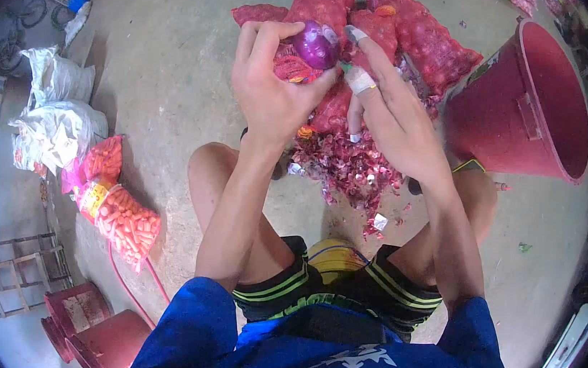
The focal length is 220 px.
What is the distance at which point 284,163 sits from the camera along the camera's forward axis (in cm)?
82.0

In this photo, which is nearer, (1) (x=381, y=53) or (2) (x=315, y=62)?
(1) (x=381, y=53)

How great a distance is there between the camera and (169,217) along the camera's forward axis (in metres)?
0.93

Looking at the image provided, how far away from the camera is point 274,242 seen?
1.356 ft

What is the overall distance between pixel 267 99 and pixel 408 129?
0.14 m

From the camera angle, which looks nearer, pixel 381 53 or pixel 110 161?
pixel 381 53

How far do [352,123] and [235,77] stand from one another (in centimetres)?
13.7

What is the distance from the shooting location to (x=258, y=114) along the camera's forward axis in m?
0.22

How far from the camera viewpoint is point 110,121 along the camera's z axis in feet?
3.22

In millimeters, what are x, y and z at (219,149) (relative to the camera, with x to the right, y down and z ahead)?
(-127, -59, 362)

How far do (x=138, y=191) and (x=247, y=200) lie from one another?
1.02m

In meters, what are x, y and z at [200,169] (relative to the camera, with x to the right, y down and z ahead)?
(-0.147, -0.022, 0.328)

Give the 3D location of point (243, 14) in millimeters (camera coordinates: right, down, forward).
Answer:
(-195, -664, 667)

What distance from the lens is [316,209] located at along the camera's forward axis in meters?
0.82

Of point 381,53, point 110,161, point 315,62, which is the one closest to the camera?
point 381,53

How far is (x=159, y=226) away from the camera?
2.983ft

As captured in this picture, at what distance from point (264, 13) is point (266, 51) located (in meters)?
0.74

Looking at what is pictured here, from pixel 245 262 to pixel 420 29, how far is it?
91.3cm

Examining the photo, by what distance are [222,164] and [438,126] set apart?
835 mm

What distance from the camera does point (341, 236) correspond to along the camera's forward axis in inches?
31.81

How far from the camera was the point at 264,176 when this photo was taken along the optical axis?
0.26 m

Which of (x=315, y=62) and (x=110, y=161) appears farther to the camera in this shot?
(x=110, y=161)

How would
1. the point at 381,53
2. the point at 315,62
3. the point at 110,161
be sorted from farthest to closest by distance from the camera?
the point at 110,161
the point at 315,62
the point at 381,53
